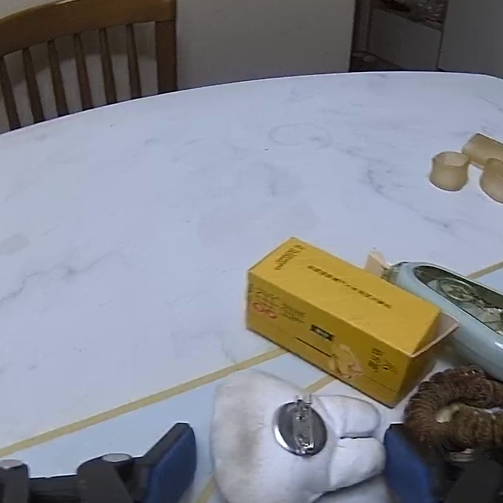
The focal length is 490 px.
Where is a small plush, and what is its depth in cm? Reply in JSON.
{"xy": [260, 478], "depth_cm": 13.9}
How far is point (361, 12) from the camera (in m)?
2.627
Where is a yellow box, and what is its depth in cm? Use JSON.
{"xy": [361, 328], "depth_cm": 17.0}
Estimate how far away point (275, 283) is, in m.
0.183
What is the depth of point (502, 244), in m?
0.266
